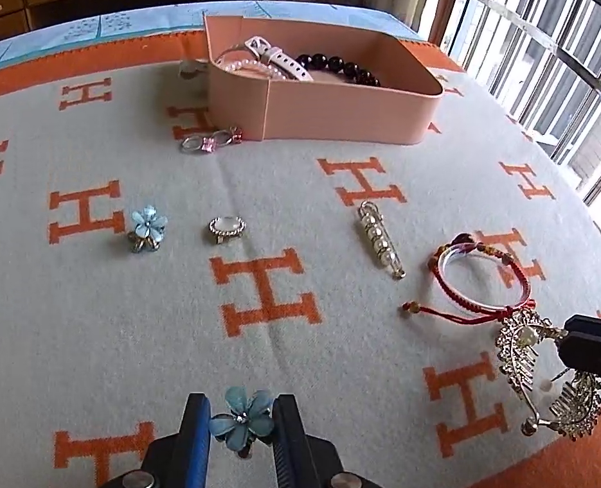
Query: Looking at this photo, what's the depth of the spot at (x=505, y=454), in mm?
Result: 159 mm
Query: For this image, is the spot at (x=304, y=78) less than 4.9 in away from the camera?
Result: no
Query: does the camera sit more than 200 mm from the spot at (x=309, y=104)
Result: yes
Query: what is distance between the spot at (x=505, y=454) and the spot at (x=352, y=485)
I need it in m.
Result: 0.143 m
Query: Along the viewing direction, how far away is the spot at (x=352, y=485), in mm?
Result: 68 mm
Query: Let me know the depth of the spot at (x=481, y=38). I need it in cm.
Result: 81.0 cm
